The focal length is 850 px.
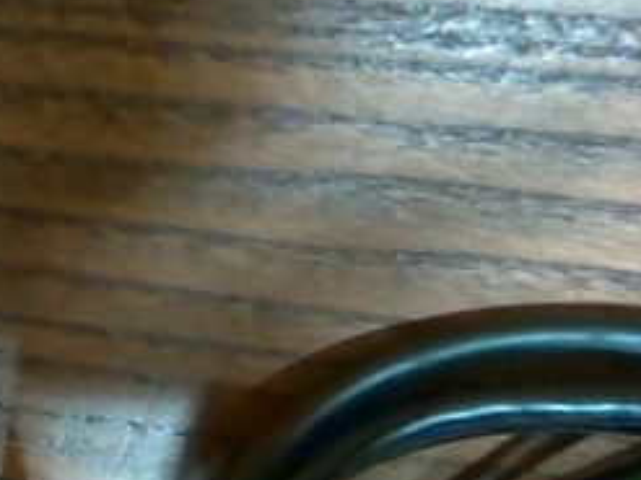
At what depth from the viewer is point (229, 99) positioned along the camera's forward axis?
0.249 ft

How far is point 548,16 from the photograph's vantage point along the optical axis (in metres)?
0.08

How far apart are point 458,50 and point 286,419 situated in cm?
3.9

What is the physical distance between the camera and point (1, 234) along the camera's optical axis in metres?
0.08

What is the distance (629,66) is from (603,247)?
0.02 meters

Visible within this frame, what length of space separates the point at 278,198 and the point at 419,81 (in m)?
0.02

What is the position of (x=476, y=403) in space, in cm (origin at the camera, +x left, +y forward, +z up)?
(-1.5, 8.9, -1.6)

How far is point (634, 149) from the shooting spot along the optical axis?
83mm

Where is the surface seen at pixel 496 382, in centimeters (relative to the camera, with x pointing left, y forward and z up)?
(-1.7, 9.0, -1.4)

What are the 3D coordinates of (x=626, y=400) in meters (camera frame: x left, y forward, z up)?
(-0.030, 0.091, -0.016)

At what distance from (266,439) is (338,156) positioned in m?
0.03

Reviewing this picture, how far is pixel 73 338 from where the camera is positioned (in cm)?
8.2

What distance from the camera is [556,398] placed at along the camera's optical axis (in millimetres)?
90

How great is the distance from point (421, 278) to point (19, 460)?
1.82 inches

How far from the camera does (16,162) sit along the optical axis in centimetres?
7.5

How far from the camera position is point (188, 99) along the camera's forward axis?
0.07 m

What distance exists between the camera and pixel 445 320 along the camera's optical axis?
87 mm

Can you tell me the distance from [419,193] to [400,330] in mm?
14
